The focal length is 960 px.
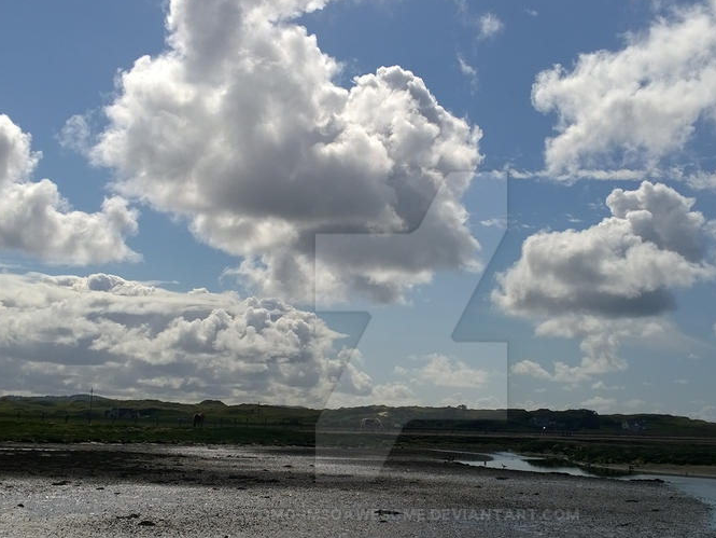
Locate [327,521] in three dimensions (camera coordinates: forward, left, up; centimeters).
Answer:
(2985, 93, -801)

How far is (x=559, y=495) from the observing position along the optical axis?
42.0 metres

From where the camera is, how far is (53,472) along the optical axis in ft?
156

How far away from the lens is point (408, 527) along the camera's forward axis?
2857cm

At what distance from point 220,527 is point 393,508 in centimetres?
849

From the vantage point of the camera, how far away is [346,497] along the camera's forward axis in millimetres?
38364

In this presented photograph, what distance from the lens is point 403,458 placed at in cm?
7135

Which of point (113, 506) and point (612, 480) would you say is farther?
point (612, 480)

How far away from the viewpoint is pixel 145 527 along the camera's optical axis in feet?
89.4

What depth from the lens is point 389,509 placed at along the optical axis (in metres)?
33.8

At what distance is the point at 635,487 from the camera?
47829 mm

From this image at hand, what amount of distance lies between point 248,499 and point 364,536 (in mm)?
10858

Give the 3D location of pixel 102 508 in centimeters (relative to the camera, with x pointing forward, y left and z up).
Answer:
(3231, 857, -813)

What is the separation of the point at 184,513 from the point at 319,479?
1785cm

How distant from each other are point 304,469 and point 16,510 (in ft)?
88.5

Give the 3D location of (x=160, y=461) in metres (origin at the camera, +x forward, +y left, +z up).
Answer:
(60.64, 12.41, -12.33)

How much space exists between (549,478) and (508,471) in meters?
4.81

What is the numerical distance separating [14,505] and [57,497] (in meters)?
3.18

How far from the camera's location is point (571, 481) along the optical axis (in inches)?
2037
